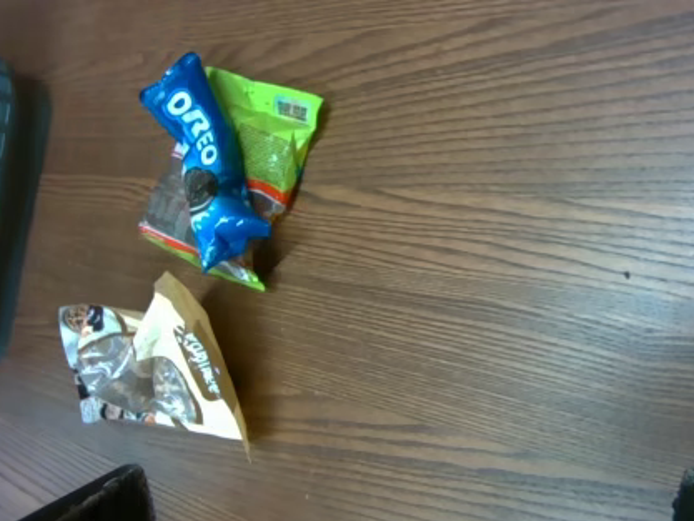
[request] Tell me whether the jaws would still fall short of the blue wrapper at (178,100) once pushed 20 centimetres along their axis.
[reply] Yes
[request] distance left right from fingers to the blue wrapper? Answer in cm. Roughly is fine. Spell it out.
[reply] Left by eighteen centimetres
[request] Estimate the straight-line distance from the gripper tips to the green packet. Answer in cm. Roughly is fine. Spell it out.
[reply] Forty-one centimetres
